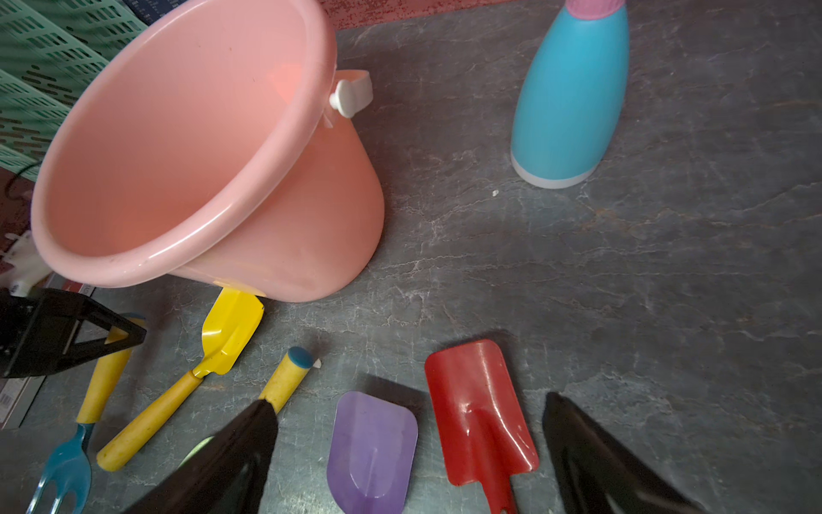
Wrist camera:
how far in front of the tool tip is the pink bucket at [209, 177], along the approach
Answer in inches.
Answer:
8.4 in.
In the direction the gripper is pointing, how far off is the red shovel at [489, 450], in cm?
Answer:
7.2 cm.
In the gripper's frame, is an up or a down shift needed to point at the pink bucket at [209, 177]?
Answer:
Up.
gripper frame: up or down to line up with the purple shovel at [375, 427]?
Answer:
Down.
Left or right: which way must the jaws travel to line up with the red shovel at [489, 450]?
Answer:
Right.
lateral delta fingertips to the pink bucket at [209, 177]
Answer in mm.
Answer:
Left by 191 mm.
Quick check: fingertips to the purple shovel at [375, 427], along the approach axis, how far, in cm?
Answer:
9.2 cm.
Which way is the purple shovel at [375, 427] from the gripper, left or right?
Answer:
Left.
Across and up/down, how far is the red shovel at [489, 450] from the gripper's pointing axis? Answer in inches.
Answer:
Right by 2.5 in; down by 5.4 in.
